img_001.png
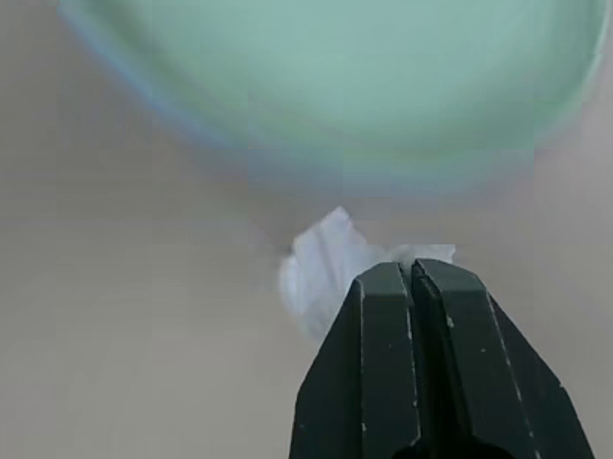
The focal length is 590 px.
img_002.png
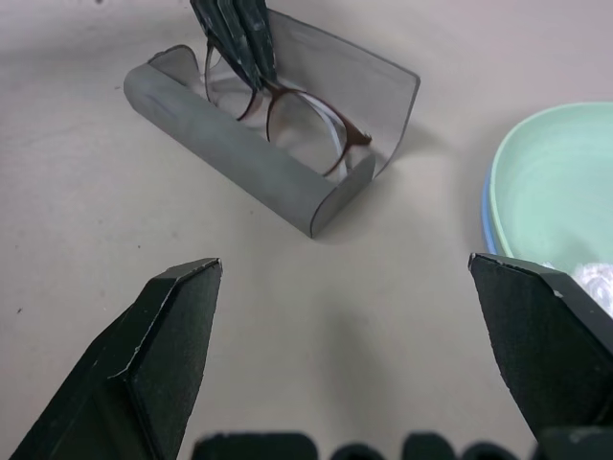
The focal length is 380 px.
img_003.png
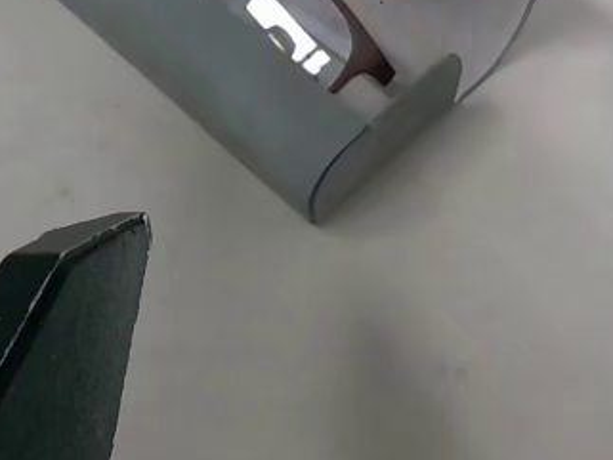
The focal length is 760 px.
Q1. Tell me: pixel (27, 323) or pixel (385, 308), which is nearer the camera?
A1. Pixel (27, 323)

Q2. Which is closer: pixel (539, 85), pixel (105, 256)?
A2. Pixel (105, 256)

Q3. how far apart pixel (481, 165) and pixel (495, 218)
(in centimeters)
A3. 1.3 cm

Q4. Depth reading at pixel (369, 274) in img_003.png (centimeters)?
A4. 15.1 cm

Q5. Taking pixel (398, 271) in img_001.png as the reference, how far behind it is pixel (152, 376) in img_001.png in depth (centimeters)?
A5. 7.8 cm

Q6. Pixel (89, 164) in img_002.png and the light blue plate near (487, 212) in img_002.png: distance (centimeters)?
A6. 18.4 cm

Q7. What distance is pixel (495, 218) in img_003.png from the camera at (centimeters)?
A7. 15.9 cm

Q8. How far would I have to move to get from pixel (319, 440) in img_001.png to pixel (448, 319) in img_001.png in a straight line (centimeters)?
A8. 2.3 cm

